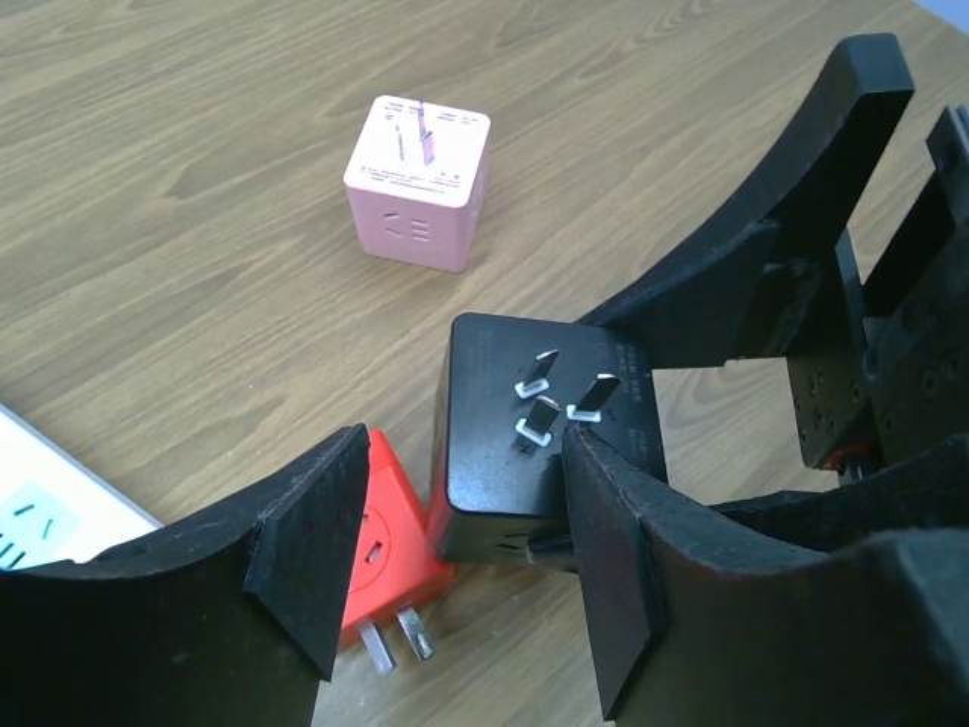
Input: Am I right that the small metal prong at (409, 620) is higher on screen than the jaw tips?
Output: no
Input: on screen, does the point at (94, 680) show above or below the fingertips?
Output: below
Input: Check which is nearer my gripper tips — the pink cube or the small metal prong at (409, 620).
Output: small metal prong
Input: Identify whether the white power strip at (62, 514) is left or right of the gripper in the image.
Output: left
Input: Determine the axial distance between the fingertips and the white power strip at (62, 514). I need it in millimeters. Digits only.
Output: 20
